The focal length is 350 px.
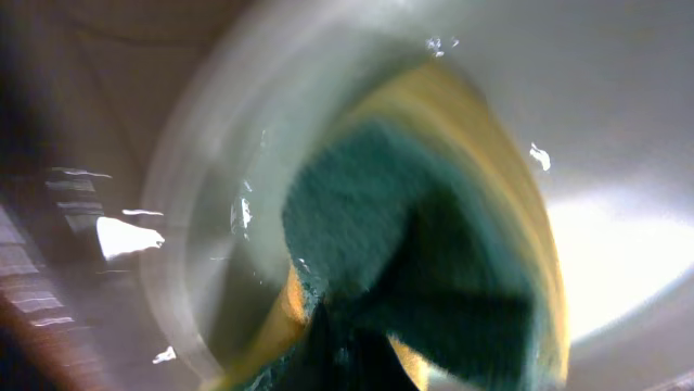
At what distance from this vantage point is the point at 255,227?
4.03 inches

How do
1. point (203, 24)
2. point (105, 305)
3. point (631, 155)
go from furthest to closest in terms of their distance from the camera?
1. point (105, 305)
2. point (631, 155)
3. point (203, 24)

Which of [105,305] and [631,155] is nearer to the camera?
[631,155]

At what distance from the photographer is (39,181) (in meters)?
0.089

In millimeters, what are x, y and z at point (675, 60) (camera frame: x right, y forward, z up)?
(72, 77, 30)

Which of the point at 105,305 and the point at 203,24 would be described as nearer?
the point at 203,24

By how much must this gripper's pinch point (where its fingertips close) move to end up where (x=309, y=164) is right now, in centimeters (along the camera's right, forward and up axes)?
(-0.9, -0.3, 4.2)

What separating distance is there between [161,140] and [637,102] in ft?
0.377

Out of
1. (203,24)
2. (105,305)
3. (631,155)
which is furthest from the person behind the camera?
(105,305)

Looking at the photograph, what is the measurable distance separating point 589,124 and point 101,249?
0.138 metres

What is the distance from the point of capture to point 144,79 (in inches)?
3.02

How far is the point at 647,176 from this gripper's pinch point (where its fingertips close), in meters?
0.092

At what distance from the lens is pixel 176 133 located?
0.272 ft

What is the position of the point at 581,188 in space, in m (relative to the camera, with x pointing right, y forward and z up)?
(0.067, 0.101, 0.002)

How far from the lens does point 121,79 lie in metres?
0.077

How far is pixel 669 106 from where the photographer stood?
83mm

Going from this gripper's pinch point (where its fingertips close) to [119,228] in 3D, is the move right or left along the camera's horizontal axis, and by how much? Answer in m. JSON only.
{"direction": "left", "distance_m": 0.063}

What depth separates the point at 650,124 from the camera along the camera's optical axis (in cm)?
8.6

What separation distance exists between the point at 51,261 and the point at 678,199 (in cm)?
18.3

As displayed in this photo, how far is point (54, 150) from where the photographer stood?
85 millimetres

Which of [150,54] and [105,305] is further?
[105,305]

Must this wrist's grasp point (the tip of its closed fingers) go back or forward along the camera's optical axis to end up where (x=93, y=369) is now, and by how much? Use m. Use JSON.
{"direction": "forward", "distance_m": 0.035}

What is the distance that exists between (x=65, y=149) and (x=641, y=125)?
14.3cm

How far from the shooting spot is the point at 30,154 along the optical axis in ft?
0.280

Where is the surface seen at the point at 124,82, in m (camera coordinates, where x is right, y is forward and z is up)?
(-0.049, 0.077, 0.025)
